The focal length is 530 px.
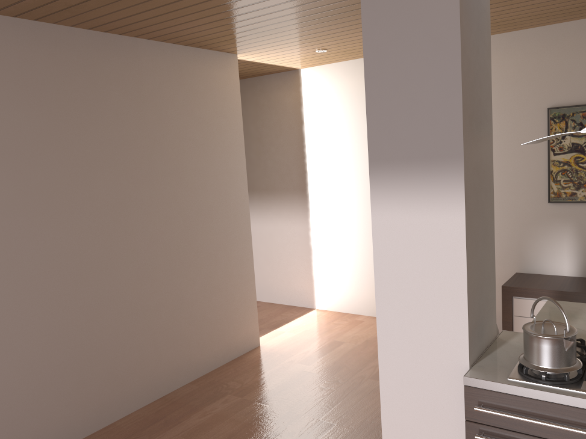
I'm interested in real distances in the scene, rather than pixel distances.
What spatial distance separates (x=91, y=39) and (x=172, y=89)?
28.7 inches

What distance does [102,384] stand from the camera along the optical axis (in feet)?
12.1

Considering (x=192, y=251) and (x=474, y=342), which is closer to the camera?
(x=474, y=342)

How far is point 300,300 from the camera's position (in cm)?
627

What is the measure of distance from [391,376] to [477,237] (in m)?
0.71

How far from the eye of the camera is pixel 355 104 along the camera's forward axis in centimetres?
549

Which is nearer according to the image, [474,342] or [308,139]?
[474,342]

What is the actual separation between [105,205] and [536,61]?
3.64m

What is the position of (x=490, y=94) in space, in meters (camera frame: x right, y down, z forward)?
(0.84, -0.54, 2.28)

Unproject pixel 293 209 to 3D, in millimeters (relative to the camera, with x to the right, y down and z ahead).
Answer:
(7, -114, 6140)

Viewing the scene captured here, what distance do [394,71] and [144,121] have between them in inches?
93.1

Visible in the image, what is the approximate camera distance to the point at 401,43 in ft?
6.83

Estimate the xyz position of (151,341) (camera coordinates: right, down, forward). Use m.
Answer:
(-1.07, 0.92, 4.03)

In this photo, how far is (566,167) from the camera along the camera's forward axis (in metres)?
4.43

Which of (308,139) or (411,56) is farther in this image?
(308,139)

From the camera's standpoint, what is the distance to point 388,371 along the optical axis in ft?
7.61

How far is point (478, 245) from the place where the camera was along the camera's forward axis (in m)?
2.17

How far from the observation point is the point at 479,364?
2.14 metres

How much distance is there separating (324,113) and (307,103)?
0.25 meters

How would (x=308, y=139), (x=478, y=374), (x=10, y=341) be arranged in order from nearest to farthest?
(x=478, y=374) < (x=10, y=341) < (x=308, y=139)

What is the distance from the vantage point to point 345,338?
201 inches

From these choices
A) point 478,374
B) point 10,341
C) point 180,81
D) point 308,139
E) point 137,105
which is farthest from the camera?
point 308,139

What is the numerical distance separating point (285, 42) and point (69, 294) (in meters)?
2.56
